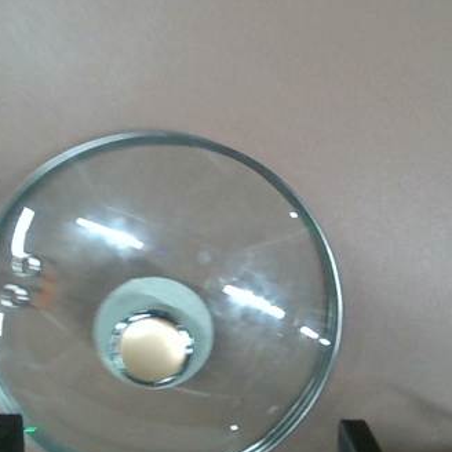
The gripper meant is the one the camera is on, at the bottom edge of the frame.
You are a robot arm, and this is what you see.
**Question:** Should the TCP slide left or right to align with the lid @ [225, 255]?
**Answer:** right

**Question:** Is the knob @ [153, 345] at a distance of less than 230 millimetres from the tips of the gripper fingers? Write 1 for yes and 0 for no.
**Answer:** 1

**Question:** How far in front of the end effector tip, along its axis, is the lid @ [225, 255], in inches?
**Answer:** 7.5

